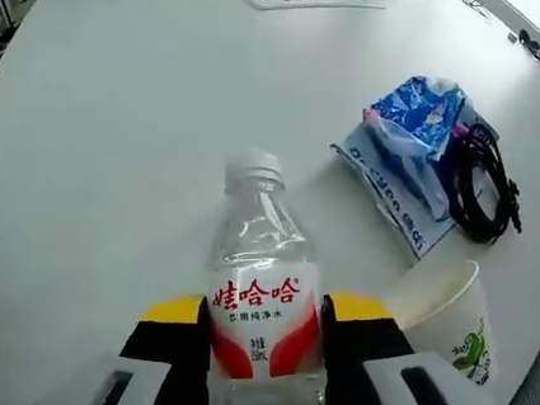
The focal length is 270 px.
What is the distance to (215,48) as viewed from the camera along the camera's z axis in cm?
25.7

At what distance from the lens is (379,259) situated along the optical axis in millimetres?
172

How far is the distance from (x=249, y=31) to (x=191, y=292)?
0.974ft

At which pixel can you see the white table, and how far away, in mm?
(132,93), 215 mm

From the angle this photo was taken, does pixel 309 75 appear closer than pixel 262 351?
No

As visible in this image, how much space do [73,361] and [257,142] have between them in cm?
21.0

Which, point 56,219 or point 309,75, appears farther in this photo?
point 309,75

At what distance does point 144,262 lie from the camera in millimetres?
153

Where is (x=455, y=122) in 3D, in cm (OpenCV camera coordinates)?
(17.0, -6.9, 19.4)

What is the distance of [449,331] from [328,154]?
155 mm

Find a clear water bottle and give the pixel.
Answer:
(259,296)

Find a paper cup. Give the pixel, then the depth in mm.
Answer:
(450,315), 99 mm

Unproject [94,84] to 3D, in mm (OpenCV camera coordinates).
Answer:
(-185, -120, 217)

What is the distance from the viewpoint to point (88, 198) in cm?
16.5

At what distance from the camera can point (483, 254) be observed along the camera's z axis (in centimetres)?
18.1

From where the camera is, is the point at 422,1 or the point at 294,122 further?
the point at 422,1

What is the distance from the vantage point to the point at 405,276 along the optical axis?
0.168 m

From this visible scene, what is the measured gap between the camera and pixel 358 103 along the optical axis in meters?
0.241

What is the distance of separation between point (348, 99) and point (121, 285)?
0.814 ft

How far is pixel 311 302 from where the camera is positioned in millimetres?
98
